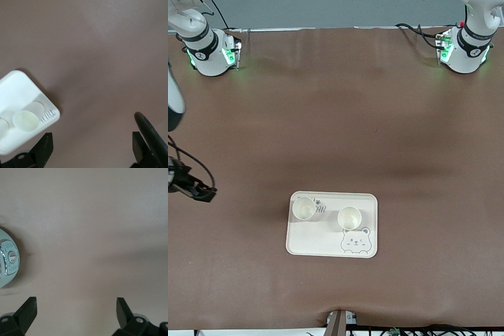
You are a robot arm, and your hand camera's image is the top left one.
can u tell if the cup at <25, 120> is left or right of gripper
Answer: Left.
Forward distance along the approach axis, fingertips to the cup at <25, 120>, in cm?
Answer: Approx. 24.3 cm.
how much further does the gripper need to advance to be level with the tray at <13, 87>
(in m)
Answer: Approx. 0.288 m.
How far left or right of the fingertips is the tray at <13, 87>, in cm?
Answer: Left: 27.8 cm.
